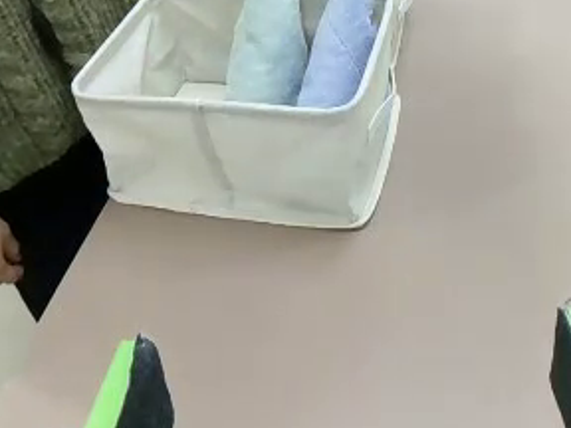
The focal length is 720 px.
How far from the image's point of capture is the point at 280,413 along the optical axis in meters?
0.55

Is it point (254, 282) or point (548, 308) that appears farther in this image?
point (254, 282)

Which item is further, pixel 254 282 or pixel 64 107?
pixel 64 107

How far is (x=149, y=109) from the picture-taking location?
629 mm

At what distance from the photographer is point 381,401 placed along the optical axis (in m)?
0.55

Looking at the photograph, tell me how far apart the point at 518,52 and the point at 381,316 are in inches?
16.71

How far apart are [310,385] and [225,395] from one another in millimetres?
69

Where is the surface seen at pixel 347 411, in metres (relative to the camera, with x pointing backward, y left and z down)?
(-0.546, -0.048, 0.154)

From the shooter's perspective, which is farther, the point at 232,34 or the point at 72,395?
the point at 232,34

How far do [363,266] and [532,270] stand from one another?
15.2 centimetres

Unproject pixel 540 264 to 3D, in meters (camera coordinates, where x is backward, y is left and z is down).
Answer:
(-0.620, -0.228, 0.049)

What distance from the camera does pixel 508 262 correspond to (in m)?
0.63

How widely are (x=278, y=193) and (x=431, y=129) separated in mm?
201

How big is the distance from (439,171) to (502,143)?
3.19 inches

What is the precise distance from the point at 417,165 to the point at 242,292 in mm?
227

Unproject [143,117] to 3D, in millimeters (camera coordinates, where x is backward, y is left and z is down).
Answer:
(-639, 129, -86)

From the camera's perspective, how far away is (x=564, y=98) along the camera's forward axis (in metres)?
0.77

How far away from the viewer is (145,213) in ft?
2.37

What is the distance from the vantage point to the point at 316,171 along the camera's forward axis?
640 mm

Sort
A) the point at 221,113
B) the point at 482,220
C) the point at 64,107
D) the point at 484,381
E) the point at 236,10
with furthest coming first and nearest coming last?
the point at 236,10 → the point at 64,107 → the point at 482,220 → the point at 221,113 → the point at 484,381

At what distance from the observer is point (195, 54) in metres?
0.84

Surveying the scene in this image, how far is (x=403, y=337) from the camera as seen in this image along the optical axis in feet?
1.93

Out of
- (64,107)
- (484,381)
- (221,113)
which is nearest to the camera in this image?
(484,381)
